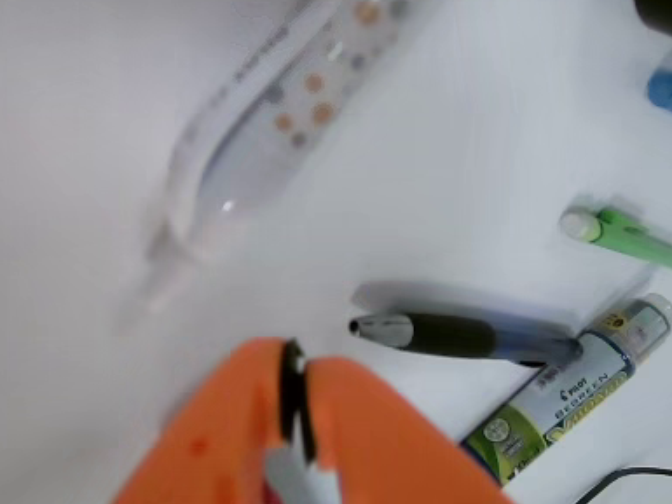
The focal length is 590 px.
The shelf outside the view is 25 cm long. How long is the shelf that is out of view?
25 cm
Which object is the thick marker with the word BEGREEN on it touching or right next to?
It is right next to one end of the dark pen with a silver tip.
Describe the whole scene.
Several pieces of stationery, including pens and a marker, are scattered on a white surface. Orange gripper fingers reach in from the bottom of the view, and a thin black cable shows in the lower right corner.
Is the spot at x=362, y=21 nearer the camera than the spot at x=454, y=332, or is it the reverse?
the spot at x=362, y=21
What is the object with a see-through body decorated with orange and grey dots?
It looks like a correction tape or similar pen-shaped stationery item.
